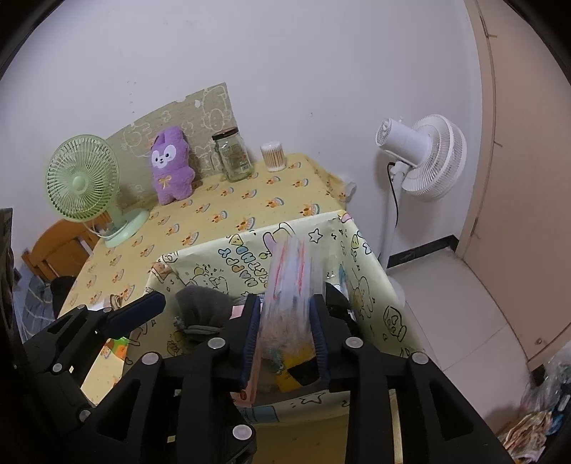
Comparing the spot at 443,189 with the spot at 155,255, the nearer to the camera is the spot at 155,255.
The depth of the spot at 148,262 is 37.7 cm.
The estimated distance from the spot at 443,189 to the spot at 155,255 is 71.4 cm.
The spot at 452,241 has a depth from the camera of 105.9 cm.
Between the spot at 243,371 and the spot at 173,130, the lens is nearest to the spot at 243,371.
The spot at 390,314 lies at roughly 11.7 cm from the camera.
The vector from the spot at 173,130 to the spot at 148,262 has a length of 39.3 cm.
